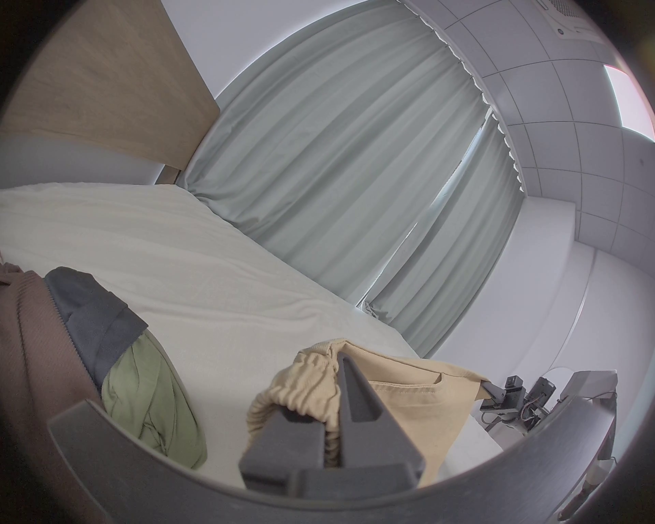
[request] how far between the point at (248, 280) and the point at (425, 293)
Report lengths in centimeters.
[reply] 152 centimeters.
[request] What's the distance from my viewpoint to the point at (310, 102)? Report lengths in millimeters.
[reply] 798 millimeters.
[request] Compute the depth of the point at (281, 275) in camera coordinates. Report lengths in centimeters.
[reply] 80 centimeters.
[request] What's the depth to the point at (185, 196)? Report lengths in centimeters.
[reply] 69 centimeters.
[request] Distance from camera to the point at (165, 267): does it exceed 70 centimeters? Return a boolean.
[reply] False
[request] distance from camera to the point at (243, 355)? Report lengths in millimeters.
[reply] 273 millimeters.
